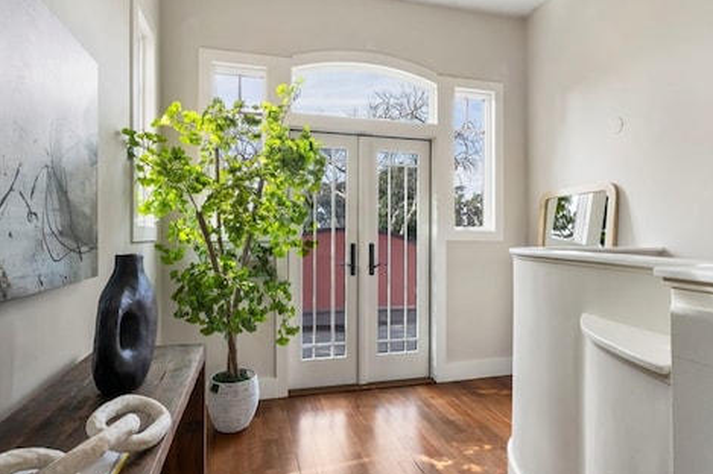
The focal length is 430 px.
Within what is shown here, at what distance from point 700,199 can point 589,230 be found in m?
0.79

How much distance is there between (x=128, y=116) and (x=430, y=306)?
8.73 feet

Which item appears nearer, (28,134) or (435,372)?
(28,134)

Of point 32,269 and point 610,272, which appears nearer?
point 32,269

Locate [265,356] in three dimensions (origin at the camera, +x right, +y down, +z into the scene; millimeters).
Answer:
(-686, 901, 3236)

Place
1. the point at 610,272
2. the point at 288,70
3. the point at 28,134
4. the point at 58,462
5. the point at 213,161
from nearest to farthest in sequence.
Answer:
the point at 58,462, the point at 28,134, the point at 610,272, the point at 213,161, the point at 288,70

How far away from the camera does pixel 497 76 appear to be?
3867mm

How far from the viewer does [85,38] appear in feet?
5.13

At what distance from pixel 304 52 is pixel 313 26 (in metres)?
0.23

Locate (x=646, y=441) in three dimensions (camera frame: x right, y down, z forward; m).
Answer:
(0.79, 0.56, 1.15)

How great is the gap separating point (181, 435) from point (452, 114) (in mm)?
3154

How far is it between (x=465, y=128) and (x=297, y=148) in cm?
190

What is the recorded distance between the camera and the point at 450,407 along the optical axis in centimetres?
308

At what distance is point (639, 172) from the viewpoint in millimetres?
2862

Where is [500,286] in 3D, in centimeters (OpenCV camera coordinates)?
(131, 45, 383)

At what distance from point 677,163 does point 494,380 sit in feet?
7.11

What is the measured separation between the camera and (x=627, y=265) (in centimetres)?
138

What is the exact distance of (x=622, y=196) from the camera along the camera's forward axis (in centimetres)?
299

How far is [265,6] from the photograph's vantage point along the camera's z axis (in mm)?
3277

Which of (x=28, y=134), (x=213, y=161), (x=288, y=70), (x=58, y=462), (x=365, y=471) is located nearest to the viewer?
(x=58, y=462)

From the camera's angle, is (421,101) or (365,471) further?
(421,101)

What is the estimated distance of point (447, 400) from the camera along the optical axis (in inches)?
127

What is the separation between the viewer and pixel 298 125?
333 centimetres
